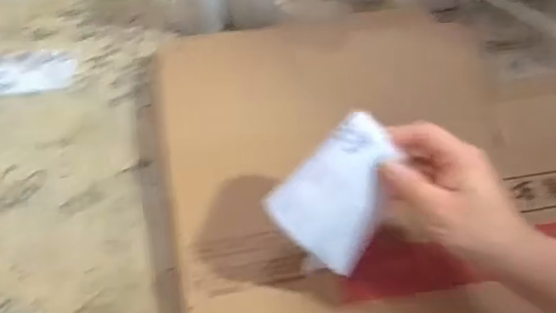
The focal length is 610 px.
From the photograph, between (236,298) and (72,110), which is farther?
(72,110)

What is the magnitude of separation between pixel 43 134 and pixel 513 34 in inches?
19.62

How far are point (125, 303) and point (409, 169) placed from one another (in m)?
0.254

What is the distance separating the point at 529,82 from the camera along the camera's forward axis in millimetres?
629

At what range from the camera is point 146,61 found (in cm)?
62.3

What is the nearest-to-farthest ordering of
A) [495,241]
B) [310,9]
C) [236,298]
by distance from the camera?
[495,241] → [236,298] → [310,9]

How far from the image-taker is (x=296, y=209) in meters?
0.425

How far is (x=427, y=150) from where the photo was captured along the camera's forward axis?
41.2 cm

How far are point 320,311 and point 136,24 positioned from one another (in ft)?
1.215

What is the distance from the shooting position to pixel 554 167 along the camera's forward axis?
558mm

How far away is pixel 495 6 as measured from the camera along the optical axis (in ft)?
2.218

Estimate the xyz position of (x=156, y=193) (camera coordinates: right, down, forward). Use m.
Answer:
(-0.108, 0.033, 0.548)

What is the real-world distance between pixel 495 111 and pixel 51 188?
41.0 centimetres

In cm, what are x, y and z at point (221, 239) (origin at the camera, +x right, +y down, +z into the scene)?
(-4.6, 6.7, 49.4)

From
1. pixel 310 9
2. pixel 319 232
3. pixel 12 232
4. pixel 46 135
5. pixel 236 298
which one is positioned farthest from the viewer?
pixel 310 9

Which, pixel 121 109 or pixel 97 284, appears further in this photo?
pixel 121 109

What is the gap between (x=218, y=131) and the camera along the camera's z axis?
1.750 feet

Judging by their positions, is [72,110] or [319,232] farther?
[72,110]

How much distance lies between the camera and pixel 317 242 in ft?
1.414

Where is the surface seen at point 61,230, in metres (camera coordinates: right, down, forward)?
(-0.186, 0.063, 0.530)

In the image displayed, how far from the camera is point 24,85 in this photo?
0.610 meters

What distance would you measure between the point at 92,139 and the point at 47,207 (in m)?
0.078
